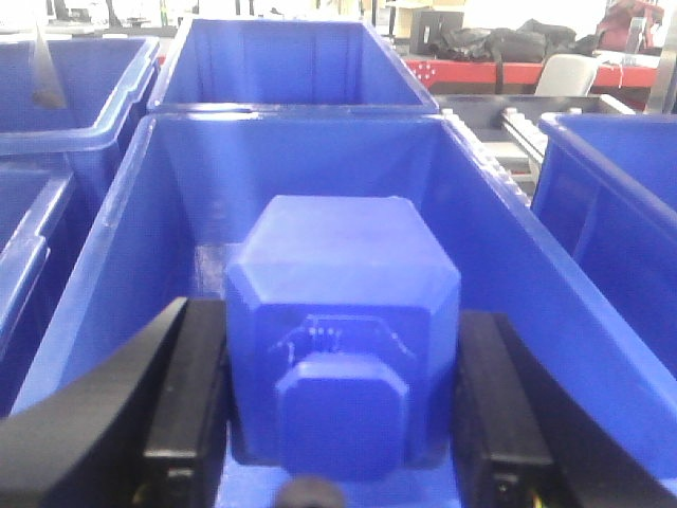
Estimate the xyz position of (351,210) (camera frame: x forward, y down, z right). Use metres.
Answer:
(0.120, -0.005, 0.006)

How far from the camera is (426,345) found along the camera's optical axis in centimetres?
8.7

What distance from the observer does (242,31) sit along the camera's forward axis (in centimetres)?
98.2

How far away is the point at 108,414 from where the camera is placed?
7.0 centimetres

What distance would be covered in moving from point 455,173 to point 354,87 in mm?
524

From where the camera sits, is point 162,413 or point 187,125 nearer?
point 162,413

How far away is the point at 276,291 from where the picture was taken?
8.6 cm

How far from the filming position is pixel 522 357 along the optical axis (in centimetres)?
9.2

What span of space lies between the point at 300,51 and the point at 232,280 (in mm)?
981

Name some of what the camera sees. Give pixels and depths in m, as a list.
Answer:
- open blue bin [159,212]: 0.527 m

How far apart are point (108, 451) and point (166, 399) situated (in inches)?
0.67

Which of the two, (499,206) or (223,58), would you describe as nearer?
(499,206)

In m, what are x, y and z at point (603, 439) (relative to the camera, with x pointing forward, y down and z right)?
(0.073, 0.029, 0.039)

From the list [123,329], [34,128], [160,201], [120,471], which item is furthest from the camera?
[34,128]

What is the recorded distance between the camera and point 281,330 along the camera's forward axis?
86 millimetres

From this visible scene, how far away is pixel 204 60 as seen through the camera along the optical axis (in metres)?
0.989

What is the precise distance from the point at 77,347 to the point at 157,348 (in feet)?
0.811

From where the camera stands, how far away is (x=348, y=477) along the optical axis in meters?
0.095
